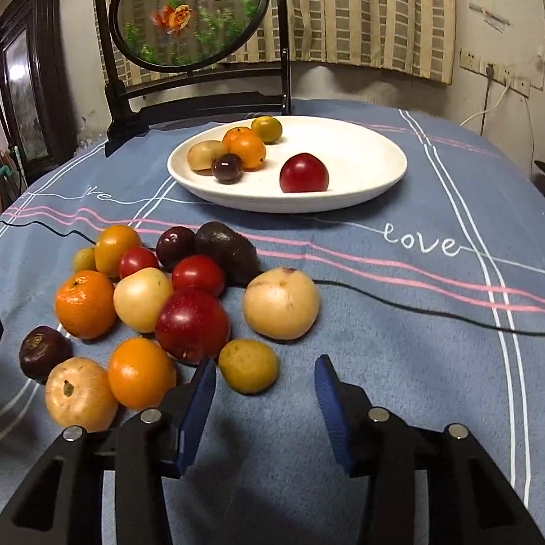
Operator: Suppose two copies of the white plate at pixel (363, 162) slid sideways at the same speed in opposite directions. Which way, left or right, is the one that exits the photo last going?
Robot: left
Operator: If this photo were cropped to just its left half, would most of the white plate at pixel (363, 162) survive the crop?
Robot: no
